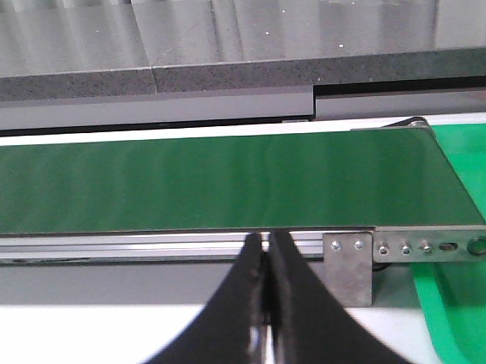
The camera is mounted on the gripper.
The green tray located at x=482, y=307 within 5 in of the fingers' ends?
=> No.
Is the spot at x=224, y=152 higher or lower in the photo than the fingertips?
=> The spot at x=224, y=152 is higher in the photo.
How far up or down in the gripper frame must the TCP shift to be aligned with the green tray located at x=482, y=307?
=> The up/down move of the end effector in its own frame that lines it up with the green tray located at x=482, y=307 is 5.6 in down.
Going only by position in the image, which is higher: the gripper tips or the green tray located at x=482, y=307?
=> The gripper tips are higher in the image.
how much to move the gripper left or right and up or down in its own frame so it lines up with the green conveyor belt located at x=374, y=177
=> Move the gripper 3.5 in to the right and 2.8 in down.
